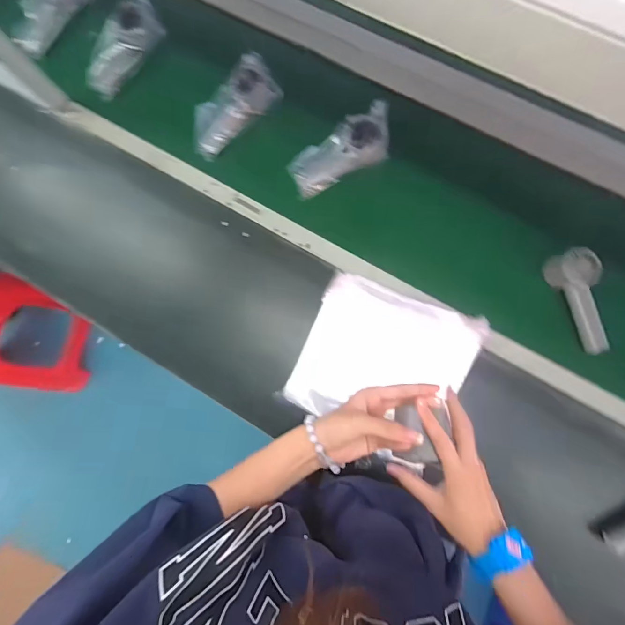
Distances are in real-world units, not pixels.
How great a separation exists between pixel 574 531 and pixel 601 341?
32.5cm

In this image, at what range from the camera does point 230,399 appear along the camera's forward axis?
0.985m

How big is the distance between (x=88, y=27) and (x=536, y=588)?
1.141 metres

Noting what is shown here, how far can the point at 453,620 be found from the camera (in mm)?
315

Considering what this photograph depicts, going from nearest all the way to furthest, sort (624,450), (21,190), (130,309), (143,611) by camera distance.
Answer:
1. (143,611)
2. (624,450)
3. (21,190)
4. (130,309)

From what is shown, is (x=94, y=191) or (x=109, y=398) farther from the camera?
(x=109, y=398)

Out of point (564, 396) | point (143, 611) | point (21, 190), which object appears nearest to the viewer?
point (143, 611)

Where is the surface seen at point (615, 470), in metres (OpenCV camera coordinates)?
(0.469, 0.244, 0.581)

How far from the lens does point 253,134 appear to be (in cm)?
90.5

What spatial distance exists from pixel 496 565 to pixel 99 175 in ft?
2.940

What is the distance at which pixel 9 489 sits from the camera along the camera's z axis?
130.0 cm

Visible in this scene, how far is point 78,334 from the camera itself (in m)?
1.253

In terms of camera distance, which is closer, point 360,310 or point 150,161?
point 360,310

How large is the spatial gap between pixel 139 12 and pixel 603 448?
1.076m

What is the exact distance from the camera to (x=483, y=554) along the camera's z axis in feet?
1.193

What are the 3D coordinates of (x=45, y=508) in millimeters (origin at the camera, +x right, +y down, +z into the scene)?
(-962, 706, 1352)

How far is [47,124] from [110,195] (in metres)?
0.154

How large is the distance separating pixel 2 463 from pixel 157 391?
532mm

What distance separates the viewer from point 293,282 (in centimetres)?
100.4

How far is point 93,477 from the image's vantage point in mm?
1444

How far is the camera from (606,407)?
0.606m

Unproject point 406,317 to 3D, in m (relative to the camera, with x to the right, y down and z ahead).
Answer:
(0.149, 0.008, 0.595)

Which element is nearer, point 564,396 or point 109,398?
point 564,396
